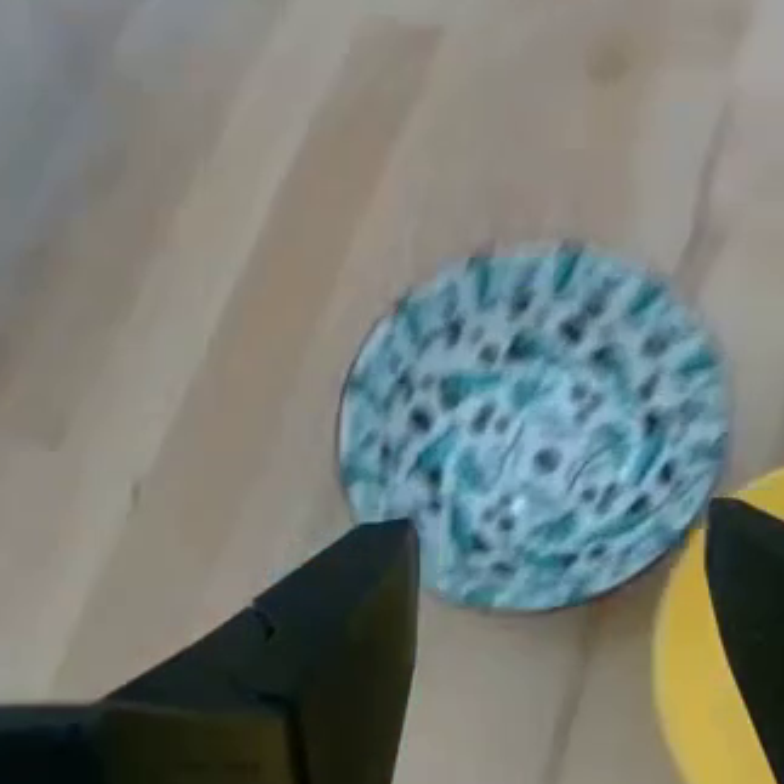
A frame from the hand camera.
Q: What is the forward (approach-axis) distance from the jaw tips to the patterned bowl at <535, 423>? I need it in m. Leave out the unit.
A: 0.173
Q: Sighting down the gripper, is the patterned bowl at <535, 423> within 0.03m of that line?
A: No
